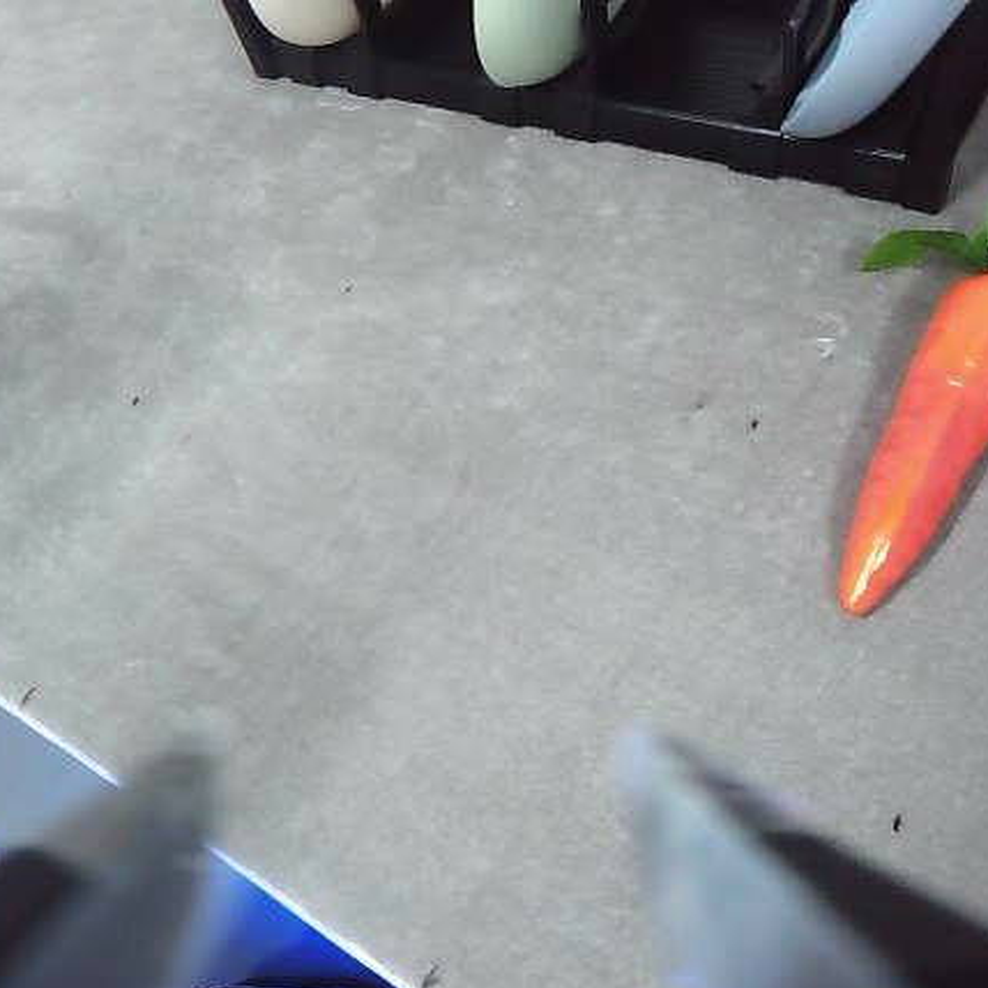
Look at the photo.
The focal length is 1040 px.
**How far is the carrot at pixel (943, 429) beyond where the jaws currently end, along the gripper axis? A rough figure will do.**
roughly 10 inches

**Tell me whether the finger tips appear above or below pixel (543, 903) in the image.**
above

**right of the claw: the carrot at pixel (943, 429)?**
yes

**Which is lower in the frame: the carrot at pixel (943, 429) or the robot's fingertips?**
the robot's fingertips

